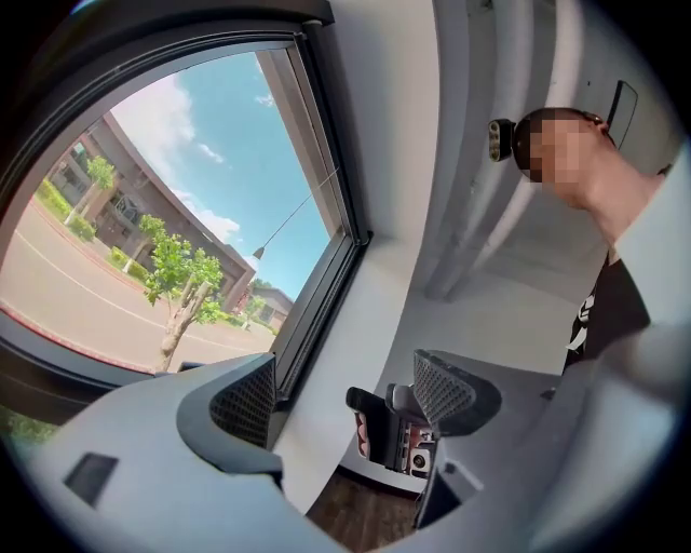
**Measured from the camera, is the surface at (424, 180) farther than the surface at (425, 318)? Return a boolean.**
false

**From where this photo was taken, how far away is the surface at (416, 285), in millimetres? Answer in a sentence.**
It's roughly 1380mm from the lens.

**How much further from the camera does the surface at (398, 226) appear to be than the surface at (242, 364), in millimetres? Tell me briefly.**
by 592mm

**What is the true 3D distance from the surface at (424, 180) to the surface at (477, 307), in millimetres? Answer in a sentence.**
That's roughly 1506mm.

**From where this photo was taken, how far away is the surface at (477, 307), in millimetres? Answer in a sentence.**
Its depth is about 1321mm.

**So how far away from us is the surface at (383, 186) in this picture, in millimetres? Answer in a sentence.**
It's roughly 520mm from the lens.

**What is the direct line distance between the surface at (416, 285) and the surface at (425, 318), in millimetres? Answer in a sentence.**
It's about 332mm.

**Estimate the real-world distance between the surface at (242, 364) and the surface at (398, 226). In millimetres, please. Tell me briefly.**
Around 701mm, point to point.

